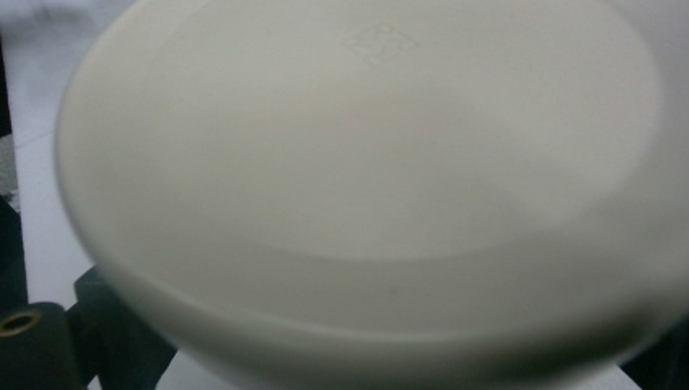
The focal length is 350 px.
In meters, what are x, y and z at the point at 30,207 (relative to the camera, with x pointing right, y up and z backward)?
(-0.164, -0.007, -0.183)

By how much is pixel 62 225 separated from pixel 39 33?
215mm

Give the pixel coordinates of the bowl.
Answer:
(366, 163)

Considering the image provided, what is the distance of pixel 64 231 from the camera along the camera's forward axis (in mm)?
173

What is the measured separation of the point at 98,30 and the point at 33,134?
11.8 centimetres

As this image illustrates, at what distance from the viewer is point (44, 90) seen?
24.3 centimetres

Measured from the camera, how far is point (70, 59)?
0.263m

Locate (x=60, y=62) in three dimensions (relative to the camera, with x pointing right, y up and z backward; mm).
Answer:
(-210, 98, -261)

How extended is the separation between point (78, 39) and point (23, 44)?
0.144 feet

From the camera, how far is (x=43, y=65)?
0.852 feet

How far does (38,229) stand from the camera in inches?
6.88

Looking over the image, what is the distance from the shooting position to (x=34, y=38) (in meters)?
0.284

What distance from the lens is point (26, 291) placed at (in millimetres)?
156

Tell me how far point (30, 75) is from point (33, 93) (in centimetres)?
2.4

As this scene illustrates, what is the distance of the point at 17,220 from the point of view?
0.595 ft
